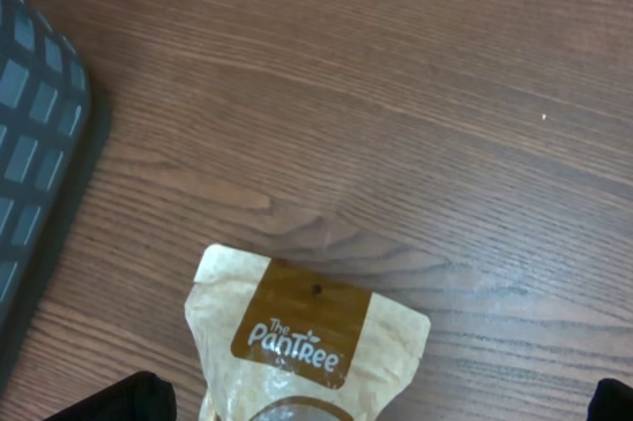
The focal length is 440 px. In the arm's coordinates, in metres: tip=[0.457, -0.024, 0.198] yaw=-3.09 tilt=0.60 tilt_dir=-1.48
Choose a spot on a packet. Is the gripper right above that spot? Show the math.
Packet: at (311, 344)
Going straight down, the gripper lands at: (382, 340)
Gap right in the image: about -0.041 m
Gap up in the image: about -0.002 m
Image right, in the arm's axes = (cos(yaw), sin(yaw)) = (cos(-3.09), sin(-3.09)) = (-0.999, -0.052)
Image up, in the arm's axes = (-sin(yaw), cos(yaw)) = (0.052, -0.999)
Move = gap right * image right + gap up * image up = -0.041 * (-0.999, -0.052) + (-0.002) * (0.052, -0.999) = (0.041, 0.004) m
New position = tip + move = (0.457, -0.024) + (0.041, 0.004) = (0.498, -0.020) m
Length of the move = sqrt(0.041^2 + 0.004^2) = 0.041 m
Lined up (within 0.02 m)? 0.041 >= 0.02, so no
